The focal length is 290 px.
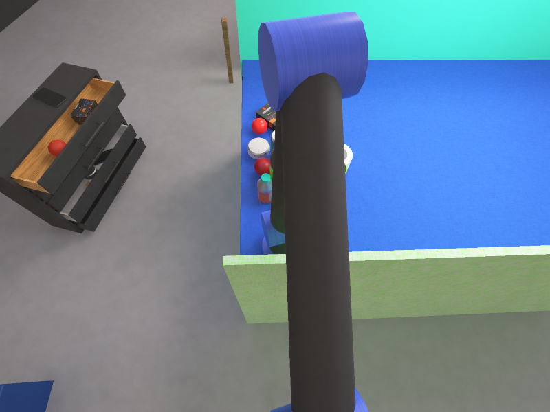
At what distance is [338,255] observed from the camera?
31.5 centimetres

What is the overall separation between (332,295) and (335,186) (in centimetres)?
11.6

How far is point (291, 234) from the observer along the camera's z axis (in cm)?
32.6

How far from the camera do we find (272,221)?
73.3 centimetres

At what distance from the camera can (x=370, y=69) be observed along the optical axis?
140.8 centimetres

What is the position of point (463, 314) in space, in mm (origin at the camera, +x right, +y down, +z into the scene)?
(981, 569, 1533)

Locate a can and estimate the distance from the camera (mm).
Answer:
(258,148), 1113 mm

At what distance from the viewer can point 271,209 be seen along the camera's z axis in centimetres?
68.8

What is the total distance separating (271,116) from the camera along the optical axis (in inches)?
46.80

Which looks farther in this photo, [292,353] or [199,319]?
[199,319]

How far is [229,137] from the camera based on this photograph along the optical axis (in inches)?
80.97

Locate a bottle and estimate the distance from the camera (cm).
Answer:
(265, 189), 95.3 cm

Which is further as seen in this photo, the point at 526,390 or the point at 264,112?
the point at 526,390

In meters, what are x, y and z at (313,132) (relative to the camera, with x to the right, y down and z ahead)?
(0.041, -0.078, 0.314)

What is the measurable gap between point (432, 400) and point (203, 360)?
1.076 meters

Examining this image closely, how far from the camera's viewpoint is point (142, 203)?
1.789 m

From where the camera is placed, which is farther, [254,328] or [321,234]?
[254,328]

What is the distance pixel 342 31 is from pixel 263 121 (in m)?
0.859

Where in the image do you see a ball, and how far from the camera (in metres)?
(262, 166), 1.042 metres

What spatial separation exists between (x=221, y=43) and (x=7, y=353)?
254.6cm
